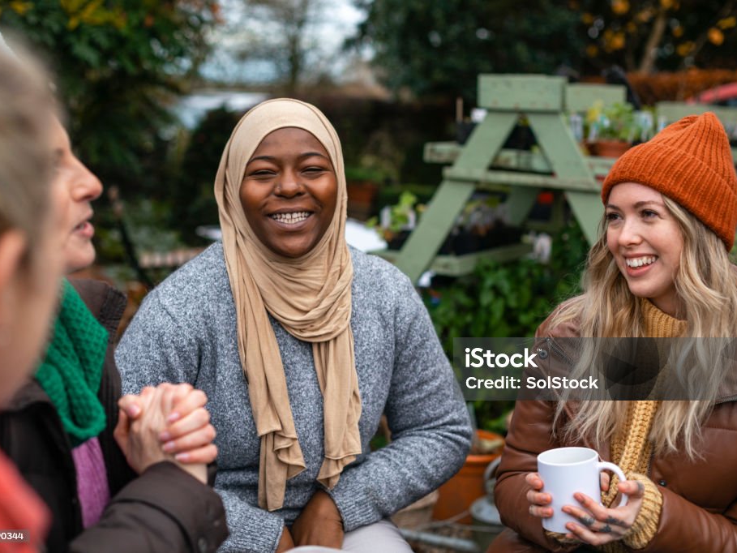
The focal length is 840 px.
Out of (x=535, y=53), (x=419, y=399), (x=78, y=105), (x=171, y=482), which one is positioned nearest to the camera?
(x=171, y=482)

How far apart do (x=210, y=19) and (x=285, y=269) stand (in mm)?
5535

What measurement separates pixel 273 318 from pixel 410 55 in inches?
408

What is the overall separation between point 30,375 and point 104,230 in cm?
767

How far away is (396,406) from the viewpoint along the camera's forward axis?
2.46m

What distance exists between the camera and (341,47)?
1451 cm

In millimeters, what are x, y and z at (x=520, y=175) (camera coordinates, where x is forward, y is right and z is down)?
(3854, 699, -463)

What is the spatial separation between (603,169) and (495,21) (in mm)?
8976

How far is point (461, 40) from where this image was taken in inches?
462

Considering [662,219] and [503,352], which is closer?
[662,219]

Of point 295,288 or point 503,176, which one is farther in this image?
point 503,176

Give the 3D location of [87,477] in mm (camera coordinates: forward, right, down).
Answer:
(1547, -515, 370)

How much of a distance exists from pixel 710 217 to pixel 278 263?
1.14 m

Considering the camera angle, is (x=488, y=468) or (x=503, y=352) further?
(x=503, y=352)

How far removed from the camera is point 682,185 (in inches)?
81.8

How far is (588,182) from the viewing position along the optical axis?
3496mm

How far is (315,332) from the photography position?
2.28 m

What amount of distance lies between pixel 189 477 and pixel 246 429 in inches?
29.5

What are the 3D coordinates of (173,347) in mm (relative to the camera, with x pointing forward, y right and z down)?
(2180, -504, 184)

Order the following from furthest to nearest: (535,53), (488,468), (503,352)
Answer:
(535,53) → (503,352) → (488,468)

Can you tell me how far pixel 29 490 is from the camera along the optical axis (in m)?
1.35

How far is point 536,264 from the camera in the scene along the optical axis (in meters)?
4.39

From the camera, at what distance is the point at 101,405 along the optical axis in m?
1.60
